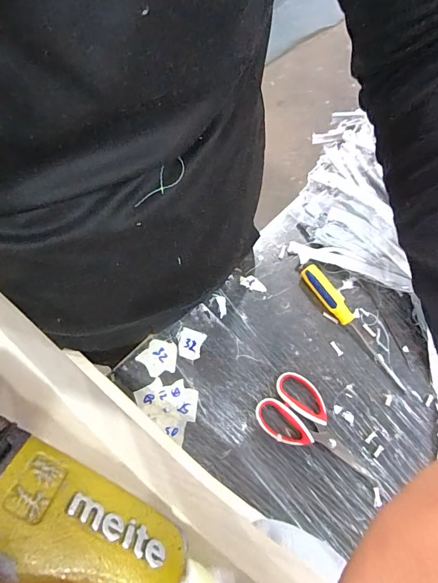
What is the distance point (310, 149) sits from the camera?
5.843 ft

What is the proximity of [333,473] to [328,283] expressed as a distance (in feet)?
0.961

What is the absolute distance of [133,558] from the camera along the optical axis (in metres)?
0.135

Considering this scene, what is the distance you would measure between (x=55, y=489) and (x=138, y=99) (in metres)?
0.191

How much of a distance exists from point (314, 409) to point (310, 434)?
37 mm

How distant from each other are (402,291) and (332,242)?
0.457 ft

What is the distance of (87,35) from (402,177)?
182 mm

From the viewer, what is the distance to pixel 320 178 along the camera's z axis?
655 mm

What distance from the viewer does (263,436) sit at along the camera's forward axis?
587 mm

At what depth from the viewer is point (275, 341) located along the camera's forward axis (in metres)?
0.632

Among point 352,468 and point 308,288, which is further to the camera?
point 308,288

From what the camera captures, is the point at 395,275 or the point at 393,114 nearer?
the point at 393,114

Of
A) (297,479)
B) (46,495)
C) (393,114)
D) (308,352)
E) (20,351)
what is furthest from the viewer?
(308,352)

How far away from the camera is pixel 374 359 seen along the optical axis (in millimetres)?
623

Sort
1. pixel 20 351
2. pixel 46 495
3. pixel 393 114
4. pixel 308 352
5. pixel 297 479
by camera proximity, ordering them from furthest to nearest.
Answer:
pixel 308 352 → pixel 297 479 → pixel 393 114 → pixel 20 351 → pixel 46 495

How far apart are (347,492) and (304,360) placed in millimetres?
201

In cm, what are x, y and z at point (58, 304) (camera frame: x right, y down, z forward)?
(-13.7, 1.1, 32.7)

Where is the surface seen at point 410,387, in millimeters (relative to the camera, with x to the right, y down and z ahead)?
(306, 154, 610)

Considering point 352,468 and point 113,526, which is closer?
point 113,526

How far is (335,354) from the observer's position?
0.626 meters

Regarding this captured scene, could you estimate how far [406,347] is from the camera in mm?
629

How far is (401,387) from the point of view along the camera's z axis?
2.002ft

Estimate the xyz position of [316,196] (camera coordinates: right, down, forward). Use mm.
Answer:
(167, -163, 653)
